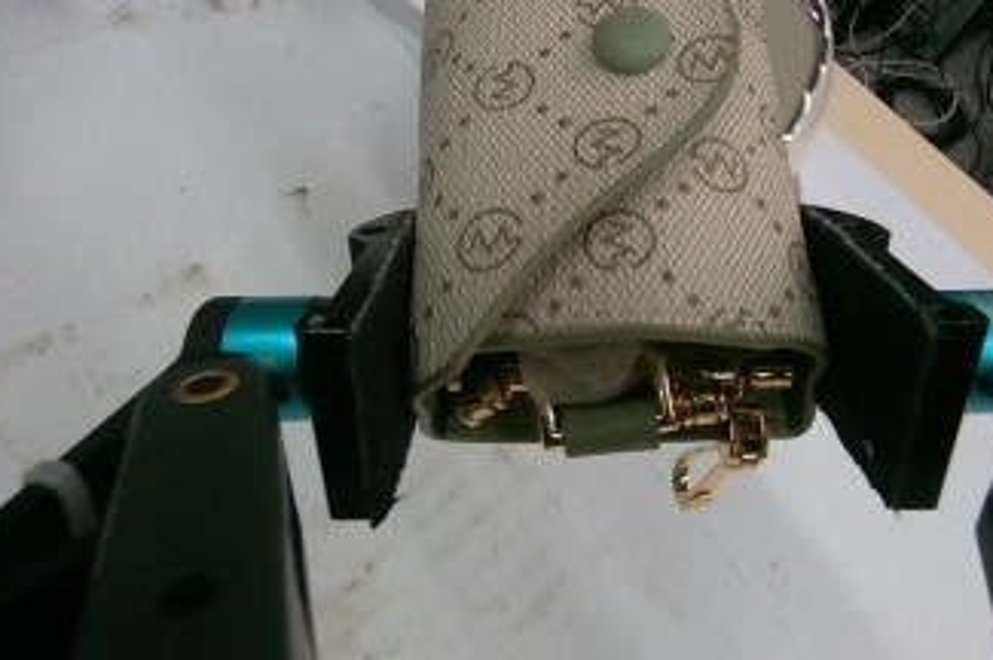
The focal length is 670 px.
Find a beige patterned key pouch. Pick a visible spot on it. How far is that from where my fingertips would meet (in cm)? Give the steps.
Where the fingertips would meet: at (610, 331), depth ≈ 11.2 cm
Beige patterned key pouch: at (615, 316), depth ≈ 8.8 cm
Ahead = object depth − fingertip depth = 8.8 − 11.2 = -2.4 cm
Right of the fingertips ≈ -0.1 cm
Down from the fingertips ≈ -0.3 cm
Straight-line distance = √(ahead² + right² + down²) = √((-2.4)² + (-0.1)² + (-0.3)²) = 2.4 cm
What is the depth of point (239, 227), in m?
0.252
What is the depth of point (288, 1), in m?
0.318
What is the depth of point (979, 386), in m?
0.082
